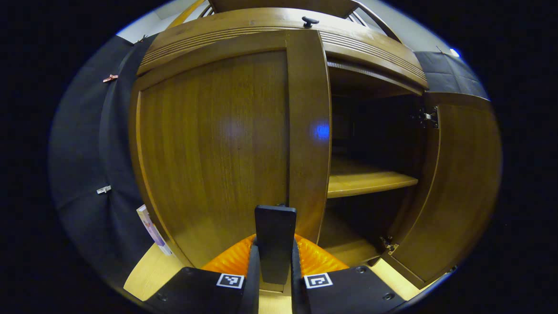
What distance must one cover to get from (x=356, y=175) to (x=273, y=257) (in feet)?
0.755

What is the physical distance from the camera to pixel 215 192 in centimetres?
16.2

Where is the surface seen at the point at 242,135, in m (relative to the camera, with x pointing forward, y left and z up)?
(0.143, 0.035, 0.023)

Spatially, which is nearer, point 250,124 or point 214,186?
point 250,124

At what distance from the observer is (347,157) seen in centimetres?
44.5

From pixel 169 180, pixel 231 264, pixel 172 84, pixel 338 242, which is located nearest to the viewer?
pixel 231 264

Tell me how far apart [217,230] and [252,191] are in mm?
95

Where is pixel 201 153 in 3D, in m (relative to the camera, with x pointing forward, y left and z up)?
(0.152, 0.085, 0.005)

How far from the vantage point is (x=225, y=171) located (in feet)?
0.507

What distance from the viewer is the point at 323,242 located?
397mm

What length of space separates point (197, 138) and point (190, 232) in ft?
0.559

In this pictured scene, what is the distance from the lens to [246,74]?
12.5 cm

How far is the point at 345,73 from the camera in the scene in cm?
20.5

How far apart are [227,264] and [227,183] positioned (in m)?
0.099

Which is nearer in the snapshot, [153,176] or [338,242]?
[153,176]

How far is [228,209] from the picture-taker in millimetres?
167

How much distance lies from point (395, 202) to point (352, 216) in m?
0.249

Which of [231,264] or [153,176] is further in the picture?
[153,176]

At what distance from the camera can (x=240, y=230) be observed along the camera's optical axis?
0.571 feet

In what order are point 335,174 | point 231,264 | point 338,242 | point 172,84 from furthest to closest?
1. point 338,242
2. point 335,174
3. point 172,84
4. point 231,264

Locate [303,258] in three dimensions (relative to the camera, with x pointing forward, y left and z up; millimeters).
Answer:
(86, -18, -82)

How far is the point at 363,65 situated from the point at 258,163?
24.0 centimetres

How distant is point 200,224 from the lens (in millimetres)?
176
